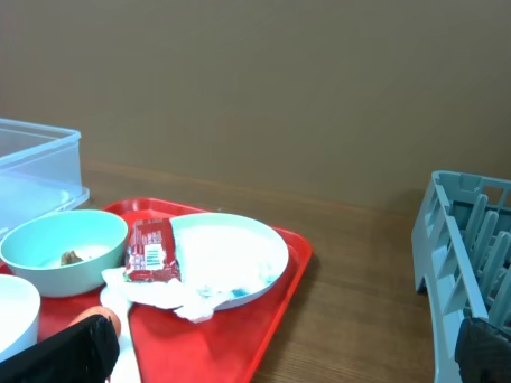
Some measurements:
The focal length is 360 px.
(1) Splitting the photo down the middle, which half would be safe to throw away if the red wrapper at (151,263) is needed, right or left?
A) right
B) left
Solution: A
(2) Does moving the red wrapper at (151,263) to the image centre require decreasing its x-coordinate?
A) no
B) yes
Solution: A
